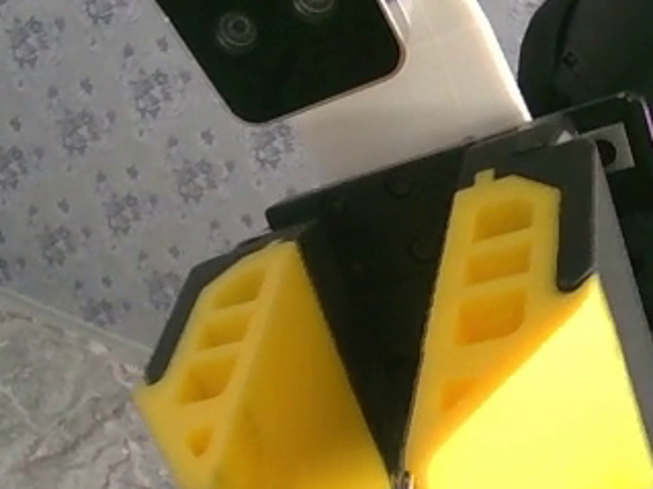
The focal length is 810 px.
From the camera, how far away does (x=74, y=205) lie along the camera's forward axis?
80.4 centimetres

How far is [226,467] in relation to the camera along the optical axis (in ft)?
0.387

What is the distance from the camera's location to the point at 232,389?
130 millimetres

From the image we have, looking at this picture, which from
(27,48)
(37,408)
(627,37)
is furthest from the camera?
(27,48)

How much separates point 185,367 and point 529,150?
0.242 ft

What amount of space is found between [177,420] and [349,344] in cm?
5.0

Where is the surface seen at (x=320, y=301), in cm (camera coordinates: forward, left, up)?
(16.4, 0.1, -1.2)

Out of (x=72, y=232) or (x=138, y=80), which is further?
(x=72, y=232)

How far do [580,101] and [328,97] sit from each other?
90mm

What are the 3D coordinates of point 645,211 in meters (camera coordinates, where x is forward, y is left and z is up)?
(0.164, -0.067, 0.007)

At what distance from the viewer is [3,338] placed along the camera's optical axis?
743 mm

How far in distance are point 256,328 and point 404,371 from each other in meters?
0.053

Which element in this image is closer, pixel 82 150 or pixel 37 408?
pixel 37 408

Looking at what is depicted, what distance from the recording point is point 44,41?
730 millimetres

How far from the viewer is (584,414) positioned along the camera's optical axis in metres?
0.107

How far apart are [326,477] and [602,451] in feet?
0.179

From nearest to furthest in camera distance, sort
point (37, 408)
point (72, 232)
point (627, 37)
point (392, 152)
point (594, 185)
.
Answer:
point (594, 185) < point (392, 152) < point (627, 37) < point (37, 408) < point (72, 232)

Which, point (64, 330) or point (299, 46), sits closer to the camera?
point (299, 46)

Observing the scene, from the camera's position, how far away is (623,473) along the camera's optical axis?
11.0cm

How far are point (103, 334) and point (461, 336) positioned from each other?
77.5cm

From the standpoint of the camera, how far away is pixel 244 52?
0.165 metres

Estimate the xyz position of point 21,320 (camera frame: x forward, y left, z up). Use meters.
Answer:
(0.768, 0.283, -0.071)

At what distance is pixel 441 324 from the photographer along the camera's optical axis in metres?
0.119
